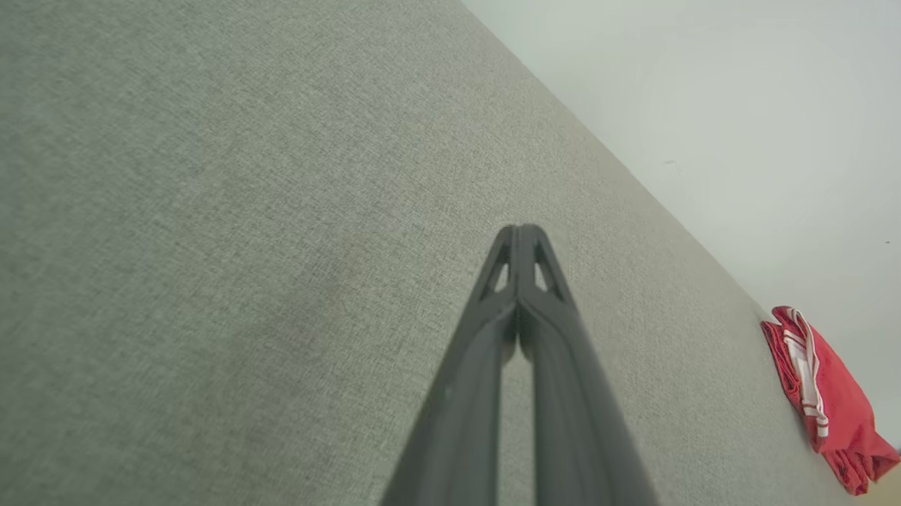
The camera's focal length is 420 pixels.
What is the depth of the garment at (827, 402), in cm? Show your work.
Real size ≈ 22.3 cm
Edges: (775, 309), (871, 479)
Size in pixels = sqrt((871 - 775)^2 + (479 - 309)^2) = 195 px
Distance from the camera = focal length * real size / size in pixels = 420 * 22.3 / 195 = 48.0 cm
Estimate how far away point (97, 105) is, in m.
0.134
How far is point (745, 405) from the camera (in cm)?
35.2
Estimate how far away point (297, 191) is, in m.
0.167
